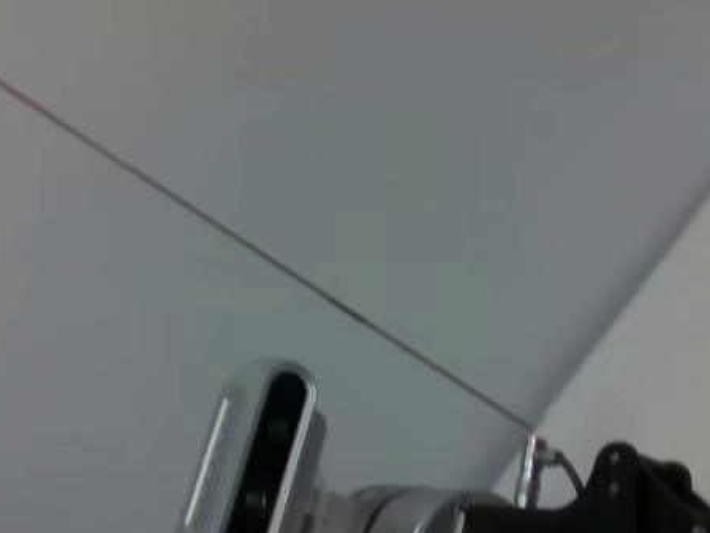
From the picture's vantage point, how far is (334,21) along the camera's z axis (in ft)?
2.371

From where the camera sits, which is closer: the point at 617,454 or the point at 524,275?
the point at 617,454

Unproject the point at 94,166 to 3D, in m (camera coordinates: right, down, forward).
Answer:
(-0.194, -0.074, 0.713)

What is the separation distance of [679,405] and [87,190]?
448 mm

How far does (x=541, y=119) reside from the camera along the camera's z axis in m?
0.766

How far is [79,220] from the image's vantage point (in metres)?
0.719

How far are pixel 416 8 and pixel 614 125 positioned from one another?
18.6 cm

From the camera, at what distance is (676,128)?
30.90 inches

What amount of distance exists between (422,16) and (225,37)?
0.150 metres

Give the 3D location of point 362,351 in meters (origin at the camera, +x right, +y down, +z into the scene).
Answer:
(0.006, 0.070, 0.778)

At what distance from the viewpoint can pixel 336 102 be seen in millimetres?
735

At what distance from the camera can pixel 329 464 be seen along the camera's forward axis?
2.604 feet

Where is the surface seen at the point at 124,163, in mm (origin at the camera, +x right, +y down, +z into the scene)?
(-173, -77, 718)

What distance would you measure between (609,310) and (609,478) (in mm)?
495

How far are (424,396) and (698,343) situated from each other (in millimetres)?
226

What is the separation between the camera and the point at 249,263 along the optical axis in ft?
2.451

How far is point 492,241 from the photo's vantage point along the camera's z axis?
779 millimetres

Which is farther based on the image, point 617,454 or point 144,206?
point 144,206

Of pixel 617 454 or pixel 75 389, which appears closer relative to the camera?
pixel 617 454

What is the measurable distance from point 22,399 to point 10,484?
0.235 ft

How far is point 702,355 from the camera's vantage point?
65.5 centimetres
